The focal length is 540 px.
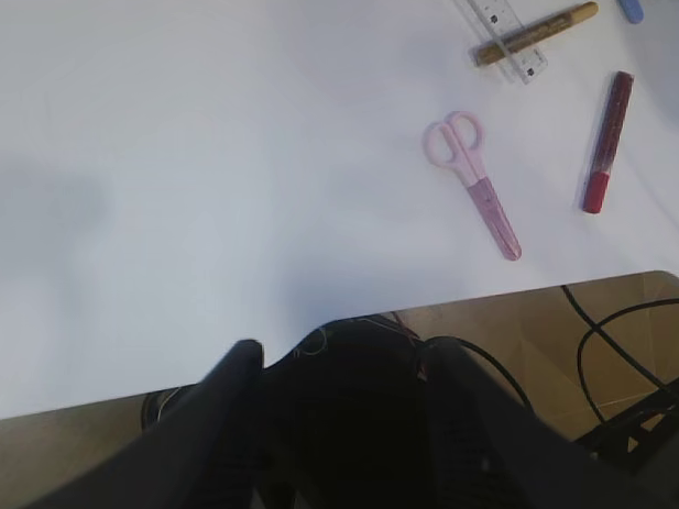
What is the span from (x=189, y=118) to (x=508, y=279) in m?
0.266

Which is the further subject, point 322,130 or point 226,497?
point 322,130

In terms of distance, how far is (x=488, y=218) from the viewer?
42.0cm

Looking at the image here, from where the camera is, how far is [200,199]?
13.67 inches

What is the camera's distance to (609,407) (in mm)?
1493

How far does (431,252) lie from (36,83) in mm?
280

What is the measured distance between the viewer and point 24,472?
3.220 ft

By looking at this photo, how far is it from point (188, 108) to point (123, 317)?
5.39 inches

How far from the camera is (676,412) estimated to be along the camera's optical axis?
478mm

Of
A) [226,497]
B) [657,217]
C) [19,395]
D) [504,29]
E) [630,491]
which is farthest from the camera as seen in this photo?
[657,217]

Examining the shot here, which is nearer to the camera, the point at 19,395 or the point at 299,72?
the point at 19,395

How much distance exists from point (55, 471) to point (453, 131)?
96.9 centimetres

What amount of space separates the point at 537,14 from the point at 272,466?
59.1 centimetres

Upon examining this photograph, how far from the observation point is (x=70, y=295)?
32.1 cm

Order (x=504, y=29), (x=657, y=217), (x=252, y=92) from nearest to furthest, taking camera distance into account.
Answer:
(x=252, y=92) < (x=504, y=29) < (x=657, y=217)

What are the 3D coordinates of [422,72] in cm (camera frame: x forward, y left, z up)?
(40.4, -6.2, 13.8)

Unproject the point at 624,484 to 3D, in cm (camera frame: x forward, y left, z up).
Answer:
(6.9, -3.5, -2.9)

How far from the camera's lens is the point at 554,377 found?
1.433 m

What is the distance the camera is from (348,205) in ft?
1.253

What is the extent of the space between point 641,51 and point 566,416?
1184 mm

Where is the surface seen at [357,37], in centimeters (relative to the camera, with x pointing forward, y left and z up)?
(38.7, -1.3, 15.6)

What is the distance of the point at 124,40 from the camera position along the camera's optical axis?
33.3 cm

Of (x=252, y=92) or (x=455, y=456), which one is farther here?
(x=252, y=92)
